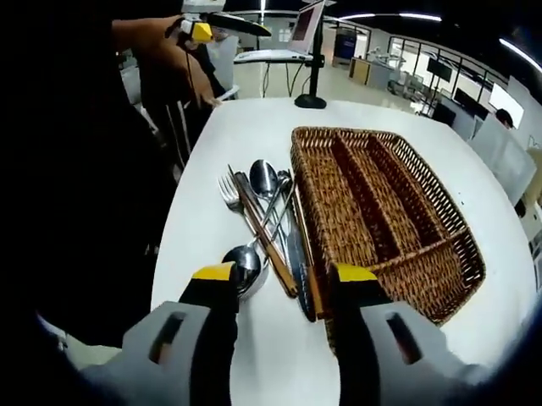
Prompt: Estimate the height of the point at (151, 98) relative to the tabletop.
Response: around 9 centimeters

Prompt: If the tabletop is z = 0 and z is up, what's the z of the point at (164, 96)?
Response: around 8 centimeters

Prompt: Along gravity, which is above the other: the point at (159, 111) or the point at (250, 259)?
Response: the point at (159, 111)

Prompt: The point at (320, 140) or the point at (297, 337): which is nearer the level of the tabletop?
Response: the point at (297, 337)

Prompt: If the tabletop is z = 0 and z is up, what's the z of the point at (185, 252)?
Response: around 0 centimeters

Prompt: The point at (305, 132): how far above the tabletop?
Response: around 4 centimeters

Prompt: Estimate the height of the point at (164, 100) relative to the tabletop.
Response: around 7 centimeters

